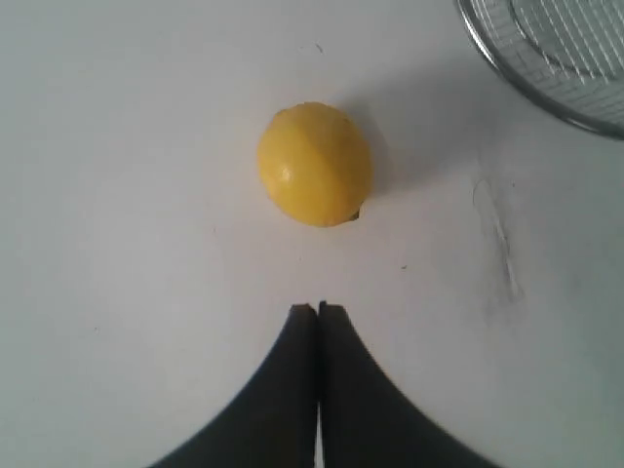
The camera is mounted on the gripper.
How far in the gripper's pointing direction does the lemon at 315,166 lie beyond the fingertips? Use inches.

4.6 in

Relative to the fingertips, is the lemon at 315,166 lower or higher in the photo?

higher

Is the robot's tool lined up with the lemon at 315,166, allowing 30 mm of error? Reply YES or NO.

YES

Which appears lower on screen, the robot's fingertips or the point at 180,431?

the point at 180,431

